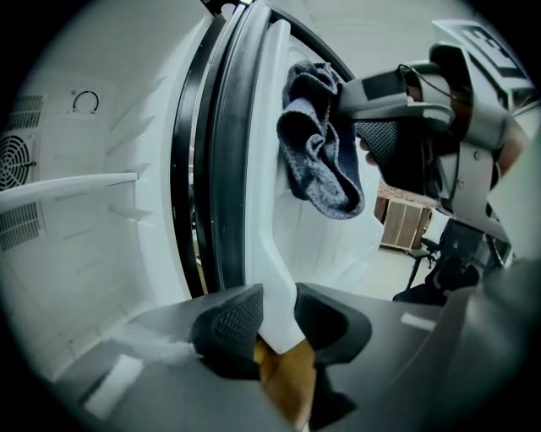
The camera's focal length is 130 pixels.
What's the range from the camera to point (290, 143), in m?

0.081

What's the range from the camera to point (352, 151), in m?

0.092

What's the range from the camera to point (270, 251), in m?

0.091

